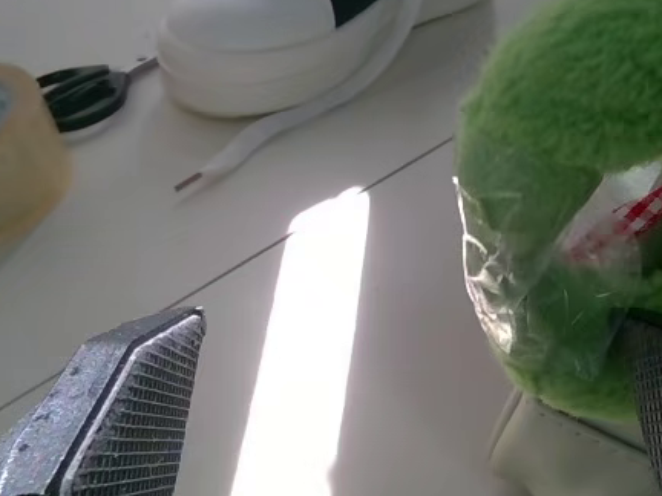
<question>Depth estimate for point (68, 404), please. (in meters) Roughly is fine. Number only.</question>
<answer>0.07</answer>
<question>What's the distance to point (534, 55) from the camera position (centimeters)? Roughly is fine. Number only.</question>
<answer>9</answer>
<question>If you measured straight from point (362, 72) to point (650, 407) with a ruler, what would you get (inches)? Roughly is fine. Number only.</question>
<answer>12</answer>
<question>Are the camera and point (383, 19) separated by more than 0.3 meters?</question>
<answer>yes</answer>
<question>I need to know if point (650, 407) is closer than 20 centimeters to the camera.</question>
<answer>yes</answer>
